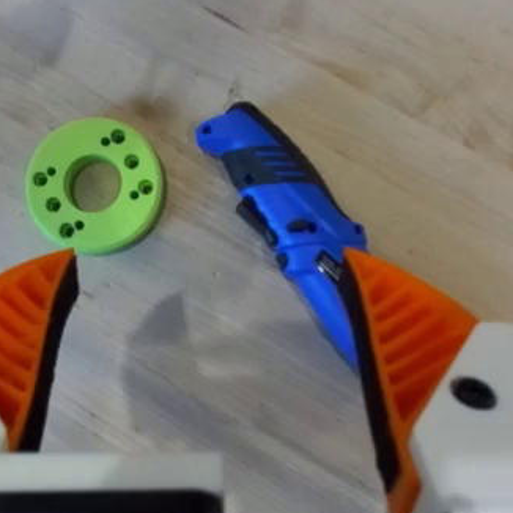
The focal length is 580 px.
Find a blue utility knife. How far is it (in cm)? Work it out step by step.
Position in the image: (288, 216)
Edge pixels: (273, 251), (337, 205)
Size in the image = sqrt((337 - 273)**2 + (251 - 205)**2) = 79 px
Actual size ~ 4.6 cm
Distance from the camera = focal length * actual size / size in the image = 580 * 4.6 / 79 = 33.8 cm
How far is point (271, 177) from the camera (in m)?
0.34
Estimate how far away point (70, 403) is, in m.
0.37
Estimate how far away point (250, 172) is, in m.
0.34
